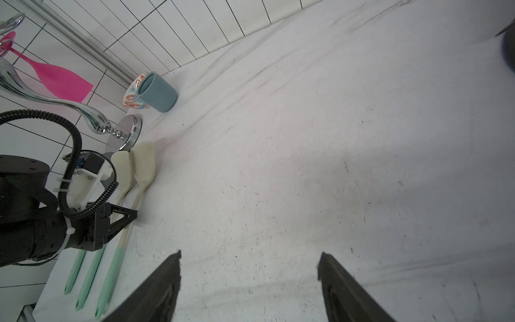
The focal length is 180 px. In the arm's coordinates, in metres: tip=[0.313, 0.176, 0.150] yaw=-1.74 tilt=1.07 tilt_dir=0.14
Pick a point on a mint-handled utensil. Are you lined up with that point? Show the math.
Mint-handled utensil: at (142, 152)
Where the gripper would land if lowered straight down: (311, 269)
Error right in the picture ≈ -0.333 m
Error up in the picture ≈ 0.215 m
Picture right, in the arm's axes = (cos(yaw), sin(yaw)) = (cos(-1.74), sin(-1.74)) = (-0.168, -0.986)
Picture up, in the arm's axes = (-sin(yaw), cos(yaw)) = (0.986, -0.168)
Move = error right × picture right + error up × picture up = -0.333 × (-0.168, -0.986) + 0.215 × (0.986, -0.168) = (0.268, 0.292) m
Target = tip + move = (0.313, 0.176) + (0.268, 0.292) = (0.581, 0.468) m
Length of the move = √(0.268² + 0.292²) = 0.396 m
Lined up (within 0.02 m)? 0.396 ≥ 0.02, so no
